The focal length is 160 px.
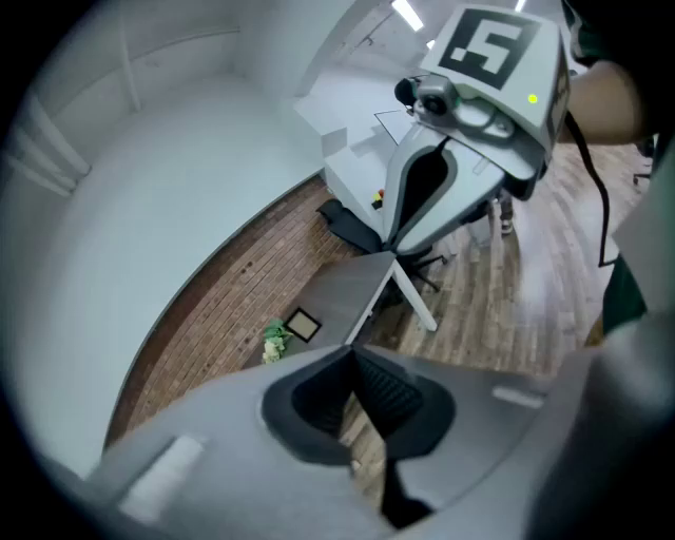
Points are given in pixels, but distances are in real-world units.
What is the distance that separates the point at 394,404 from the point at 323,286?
102.9 cm

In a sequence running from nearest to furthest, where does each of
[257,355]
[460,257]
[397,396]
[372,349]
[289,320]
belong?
1. [397,396]
2. [372,349]
3. [289,320]
4. [257,355]
5. [460,257]

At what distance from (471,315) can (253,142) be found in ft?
7.085

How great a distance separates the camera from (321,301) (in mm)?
938

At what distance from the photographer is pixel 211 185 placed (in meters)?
0.863

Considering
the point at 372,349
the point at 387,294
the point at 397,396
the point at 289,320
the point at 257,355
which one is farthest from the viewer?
the point at 387,294

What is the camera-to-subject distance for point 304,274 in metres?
1.356

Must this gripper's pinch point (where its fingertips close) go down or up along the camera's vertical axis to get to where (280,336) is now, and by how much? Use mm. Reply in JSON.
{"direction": "down", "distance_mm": 365}

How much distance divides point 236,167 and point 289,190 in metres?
0.454

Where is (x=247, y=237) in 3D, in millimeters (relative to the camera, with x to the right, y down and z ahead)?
(-735, -241, 1114)

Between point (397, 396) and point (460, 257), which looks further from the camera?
point (460, 257)

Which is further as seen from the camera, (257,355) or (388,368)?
(257,355)

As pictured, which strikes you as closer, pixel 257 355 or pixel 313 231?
pixel 257 355

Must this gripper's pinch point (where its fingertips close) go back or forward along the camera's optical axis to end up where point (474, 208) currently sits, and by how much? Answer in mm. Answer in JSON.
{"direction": "back", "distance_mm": 26}

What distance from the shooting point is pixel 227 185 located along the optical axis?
926 mm

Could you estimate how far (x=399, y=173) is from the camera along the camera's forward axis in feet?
0.418

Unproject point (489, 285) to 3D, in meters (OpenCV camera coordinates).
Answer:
(1.131, 0.125, 0.967)

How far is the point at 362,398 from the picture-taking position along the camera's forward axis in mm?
91

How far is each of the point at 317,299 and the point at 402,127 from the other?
2754 millimetres

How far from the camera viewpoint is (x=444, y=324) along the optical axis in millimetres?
1048

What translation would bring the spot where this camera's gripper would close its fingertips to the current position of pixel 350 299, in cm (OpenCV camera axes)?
(3.0, 9.0, 64.0)

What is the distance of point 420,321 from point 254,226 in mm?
1545

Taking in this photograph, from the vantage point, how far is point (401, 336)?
1.226 metres

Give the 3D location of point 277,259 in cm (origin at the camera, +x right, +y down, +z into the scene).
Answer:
(-52.5, -7.4, 124.0)

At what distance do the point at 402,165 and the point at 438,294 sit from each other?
1425 millimetres

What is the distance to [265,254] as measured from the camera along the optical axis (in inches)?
46.68

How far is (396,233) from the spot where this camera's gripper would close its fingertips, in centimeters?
9.8
